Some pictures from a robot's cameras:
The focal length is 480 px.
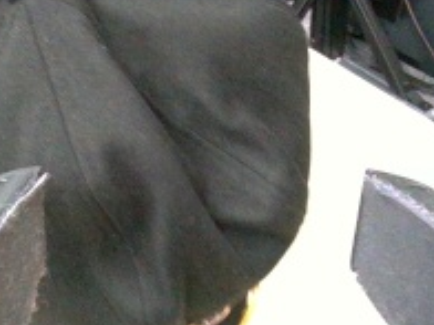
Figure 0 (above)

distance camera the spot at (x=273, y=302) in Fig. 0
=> 0.378 m
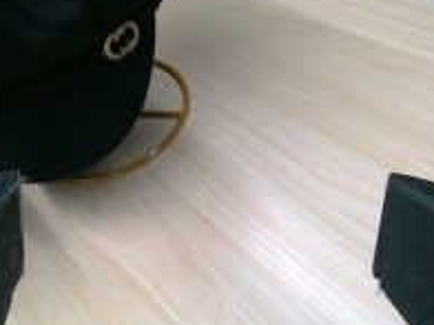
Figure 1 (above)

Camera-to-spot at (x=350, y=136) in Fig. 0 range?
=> 0.490 m
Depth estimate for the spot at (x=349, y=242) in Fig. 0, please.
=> 0.409 m
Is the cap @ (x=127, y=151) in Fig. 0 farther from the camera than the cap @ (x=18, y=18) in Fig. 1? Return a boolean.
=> false
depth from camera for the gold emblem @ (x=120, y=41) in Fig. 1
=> 0.265 m
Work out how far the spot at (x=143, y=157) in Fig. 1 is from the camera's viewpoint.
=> 0.385 m
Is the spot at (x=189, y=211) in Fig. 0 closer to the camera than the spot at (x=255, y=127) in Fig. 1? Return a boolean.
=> true
